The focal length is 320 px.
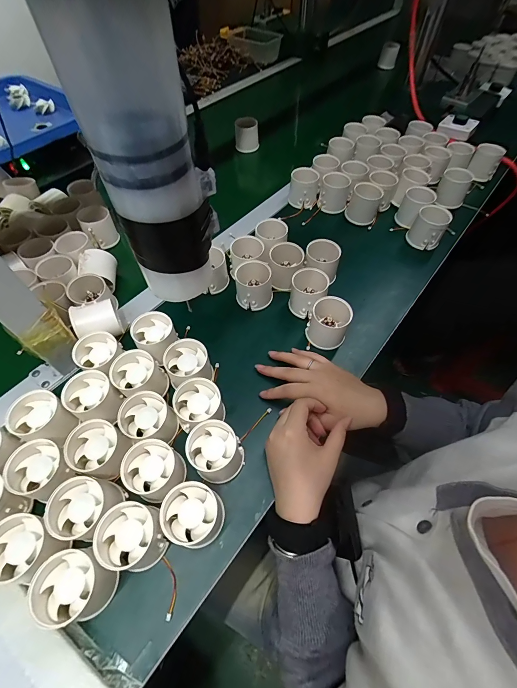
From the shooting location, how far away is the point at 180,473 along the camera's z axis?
341mm

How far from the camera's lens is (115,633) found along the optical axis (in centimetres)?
28.0

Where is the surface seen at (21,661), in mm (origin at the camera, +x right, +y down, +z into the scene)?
(-196, 263, 261)

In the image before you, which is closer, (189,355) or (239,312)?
(189,355)

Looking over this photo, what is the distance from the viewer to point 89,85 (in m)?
0.14

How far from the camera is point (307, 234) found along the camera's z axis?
0.57 m

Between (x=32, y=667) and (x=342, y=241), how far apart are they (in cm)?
65.3

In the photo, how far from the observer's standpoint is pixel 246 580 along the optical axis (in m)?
0.50

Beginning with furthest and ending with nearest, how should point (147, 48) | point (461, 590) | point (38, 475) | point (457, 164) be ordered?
point (457, 164) → point (38, 475) → point (461, 590) → point (147, 48)

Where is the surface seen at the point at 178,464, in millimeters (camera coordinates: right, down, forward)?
(-88, 131, 344)

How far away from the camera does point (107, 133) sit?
150 millimetres

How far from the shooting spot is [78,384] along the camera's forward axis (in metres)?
0.36

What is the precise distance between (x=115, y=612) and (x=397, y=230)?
64.8 centimetres

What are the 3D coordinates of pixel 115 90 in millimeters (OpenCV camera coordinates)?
(-64, -113, 140)

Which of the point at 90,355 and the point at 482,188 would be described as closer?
the point at 90,355

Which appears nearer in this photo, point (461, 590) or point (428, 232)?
point (461, 590)

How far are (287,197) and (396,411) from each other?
452 mm

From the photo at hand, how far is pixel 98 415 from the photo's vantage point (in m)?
0.35

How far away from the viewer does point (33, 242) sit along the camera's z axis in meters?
0.49

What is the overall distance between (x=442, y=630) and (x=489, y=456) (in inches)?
5.39

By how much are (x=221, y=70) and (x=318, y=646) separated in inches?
52.78

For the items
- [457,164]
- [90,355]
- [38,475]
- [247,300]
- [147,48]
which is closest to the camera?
[147,48]

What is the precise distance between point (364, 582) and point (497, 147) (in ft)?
2.49
